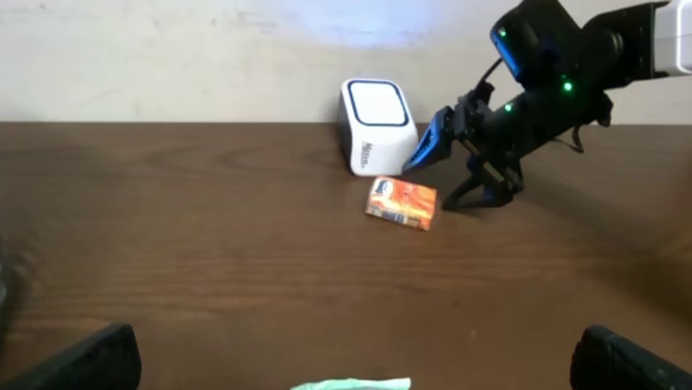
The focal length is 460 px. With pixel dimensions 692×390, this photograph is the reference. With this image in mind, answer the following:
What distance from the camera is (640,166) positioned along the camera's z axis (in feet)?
2.419

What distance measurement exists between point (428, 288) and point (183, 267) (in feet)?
0.771

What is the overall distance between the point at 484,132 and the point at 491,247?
132mm

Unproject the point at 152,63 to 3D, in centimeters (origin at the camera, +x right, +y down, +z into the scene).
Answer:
(-25.4, -17.2, 59.7)

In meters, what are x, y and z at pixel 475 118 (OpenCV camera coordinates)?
(0.137, -0.081, 0.482)

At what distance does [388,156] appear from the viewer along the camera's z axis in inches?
22.66

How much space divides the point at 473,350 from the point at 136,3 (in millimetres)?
542

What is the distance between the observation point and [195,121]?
25.81 inches

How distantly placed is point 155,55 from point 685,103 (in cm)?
94.9

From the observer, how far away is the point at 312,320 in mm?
397

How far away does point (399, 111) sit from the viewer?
59.5cm

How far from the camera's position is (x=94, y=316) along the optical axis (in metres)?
0.371

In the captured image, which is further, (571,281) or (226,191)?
(226,191)

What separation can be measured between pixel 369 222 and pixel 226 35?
12.33 inches

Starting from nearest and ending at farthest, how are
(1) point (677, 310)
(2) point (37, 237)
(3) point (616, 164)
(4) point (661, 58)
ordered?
(4) point (661, 58) < (2) point (37, 237) < (1) point (677, 310) < (3) point (616, 164)

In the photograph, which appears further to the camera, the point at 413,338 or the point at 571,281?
the point at 571,281

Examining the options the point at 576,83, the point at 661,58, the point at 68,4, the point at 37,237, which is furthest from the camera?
the point at 68,4

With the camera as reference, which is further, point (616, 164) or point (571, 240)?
point (616, 164)

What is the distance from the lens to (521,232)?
54.3 centimetres

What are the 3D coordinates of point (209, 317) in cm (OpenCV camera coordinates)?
(-11.4, 10.3, 38.5)

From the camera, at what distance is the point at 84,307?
37.5 centimetres

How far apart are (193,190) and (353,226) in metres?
0.188

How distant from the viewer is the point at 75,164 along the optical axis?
0.533 m
